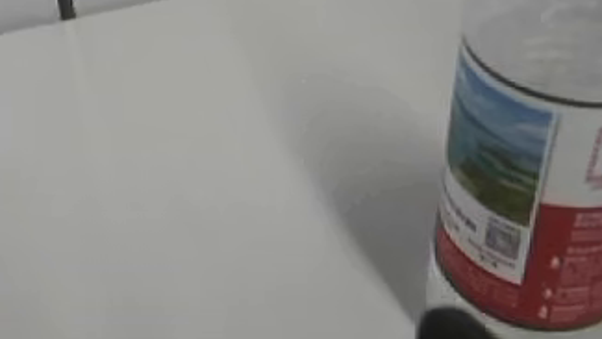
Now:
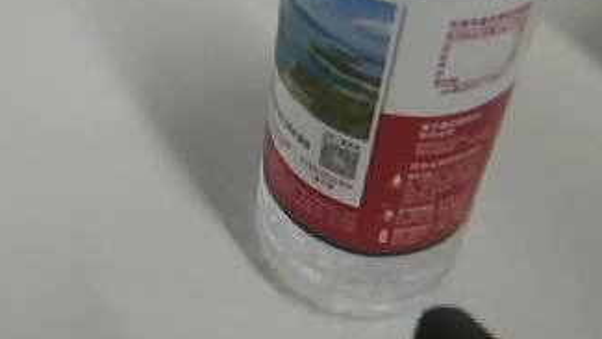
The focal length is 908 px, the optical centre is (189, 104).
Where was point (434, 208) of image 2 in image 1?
[590, 290]
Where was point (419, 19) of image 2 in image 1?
[571, 125]
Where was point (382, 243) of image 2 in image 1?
[542, 319]
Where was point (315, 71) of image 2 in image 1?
[482, 166]
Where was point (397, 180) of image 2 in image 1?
[555, 262]
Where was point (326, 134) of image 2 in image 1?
[491, 219]
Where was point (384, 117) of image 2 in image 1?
[542, 207]
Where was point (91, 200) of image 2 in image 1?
[279, 270]
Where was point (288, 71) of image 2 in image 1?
[457, 165]
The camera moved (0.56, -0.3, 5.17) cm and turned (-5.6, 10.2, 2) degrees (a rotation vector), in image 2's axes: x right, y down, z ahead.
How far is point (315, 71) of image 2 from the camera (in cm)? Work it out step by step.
Same point in image 1: (482, 166)
Lens distortion: small
Without the rotation = (482, 166) rotated by (5.6, -10.2, -2) degrees = (312, 69)
Shift in x = 312 - 315 = -3 px, too small to triangulate
Estimated depth ≈ 21.0 cm
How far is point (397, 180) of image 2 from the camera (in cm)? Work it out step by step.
Same point in image 1: (555, 262)
Lens distortion: small
Without the rotation = (555, 262) rotated by (5.6, -10.2, -2) degrees = (378, 156)
Shift in y = 156 - 180 = -24 px
Pixels from centre = 156 - 104 = 52 px
Depth = (focal length · move down - pixels from centre · move ahead) / shift = (908 · (-0.3) - 52 · 5.17) / (-24) = (-272.4 - 268.84) / (-24) = -541.24 / (-24) = 22.6 cm
